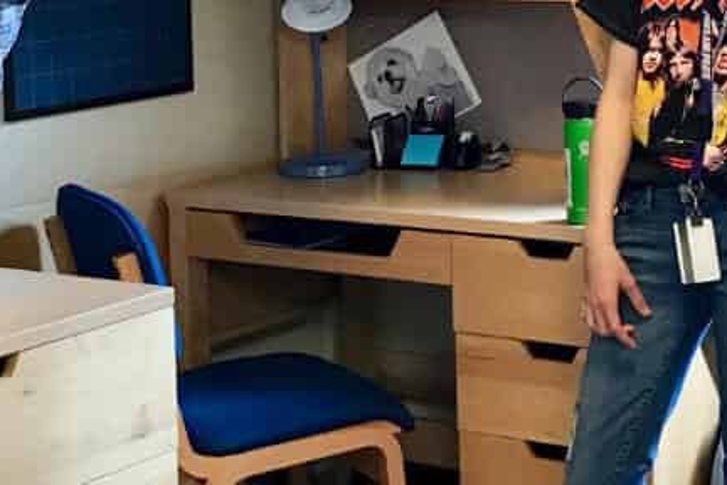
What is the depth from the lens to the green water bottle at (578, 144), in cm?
312.0
